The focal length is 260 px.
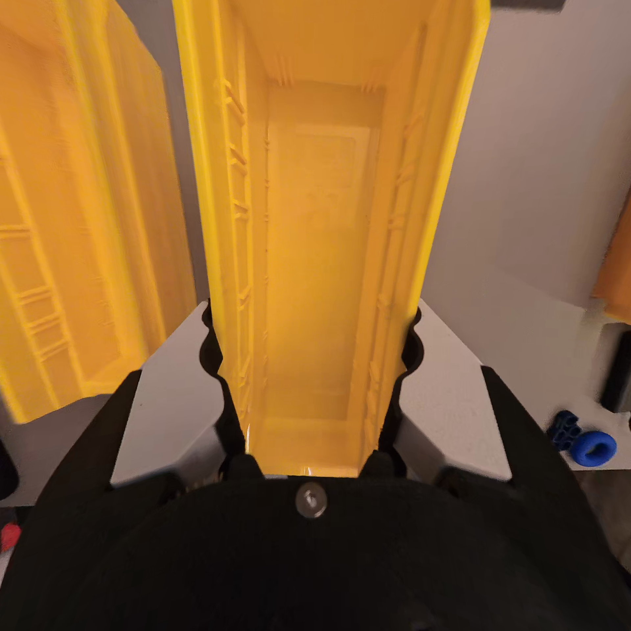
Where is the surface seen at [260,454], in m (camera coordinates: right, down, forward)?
(-0.045, 0.114, 0.218)

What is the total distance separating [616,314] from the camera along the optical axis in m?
0.323

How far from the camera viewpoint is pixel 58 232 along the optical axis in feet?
0.735

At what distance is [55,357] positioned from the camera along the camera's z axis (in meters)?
0.218

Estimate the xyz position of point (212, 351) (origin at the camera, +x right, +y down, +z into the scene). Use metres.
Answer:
(-0.040, 0.014, 0.103)

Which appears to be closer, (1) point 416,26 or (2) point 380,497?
(2) point 380,497

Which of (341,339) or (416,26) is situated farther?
(341,339)

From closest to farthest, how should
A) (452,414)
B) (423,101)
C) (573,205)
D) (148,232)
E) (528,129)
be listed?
(452,414)
(423,101)
(148,232)
(528,129)
(573,205)

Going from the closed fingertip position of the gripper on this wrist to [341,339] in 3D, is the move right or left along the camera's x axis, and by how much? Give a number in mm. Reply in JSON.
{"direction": "right", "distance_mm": 25}

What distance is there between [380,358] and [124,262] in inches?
6.34

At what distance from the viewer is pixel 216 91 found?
106mm

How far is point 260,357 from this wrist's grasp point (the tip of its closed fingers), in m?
0.085

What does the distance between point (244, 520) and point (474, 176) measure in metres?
0.339

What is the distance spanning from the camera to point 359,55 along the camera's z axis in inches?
5.66

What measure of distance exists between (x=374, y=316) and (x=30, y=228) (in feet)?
0.870

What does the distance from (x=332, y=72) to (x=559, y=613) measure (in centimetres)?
22.6

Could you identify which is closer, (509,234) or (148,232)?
(148,232)

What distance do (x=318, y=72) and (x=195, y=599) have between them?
225 millimetres

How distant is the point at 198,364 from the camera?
0.087m

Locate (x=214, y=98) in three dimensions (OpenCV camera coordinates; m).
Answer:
(-0.040, -0.086, 0.105)

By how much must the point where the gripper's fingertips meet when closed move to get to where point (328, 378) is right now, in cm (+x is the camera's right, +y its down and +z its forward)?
(1.3, 7.1, 9.2)

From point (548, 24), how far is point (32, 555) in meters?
0.437

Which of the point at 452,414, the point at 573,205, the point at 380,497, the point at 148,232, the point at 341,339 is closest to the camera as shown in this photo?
the point at 380,497

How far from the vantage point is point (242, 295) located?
149 millimetres

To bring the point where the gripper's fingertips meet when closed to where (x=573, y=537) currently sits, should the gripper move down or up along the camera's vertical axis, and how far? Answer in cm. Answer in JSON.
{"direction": "down", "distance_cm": 5.4}

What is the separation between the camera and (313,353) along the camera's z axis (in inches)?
9.37

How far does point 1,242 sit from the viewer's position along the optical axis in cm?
18.2
